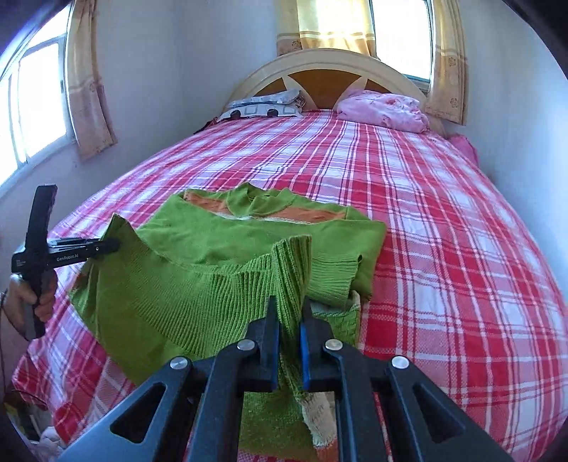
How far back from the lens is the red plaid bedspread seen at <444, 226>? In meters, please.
0.320
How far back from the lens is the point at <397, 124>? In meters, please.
0.953
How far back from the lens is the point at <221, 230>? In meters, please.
0.329
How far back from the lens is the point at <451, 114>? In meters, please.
1.006
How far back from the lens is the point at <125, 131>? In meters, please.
1.160
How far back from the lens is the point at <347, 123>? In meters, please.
0.993
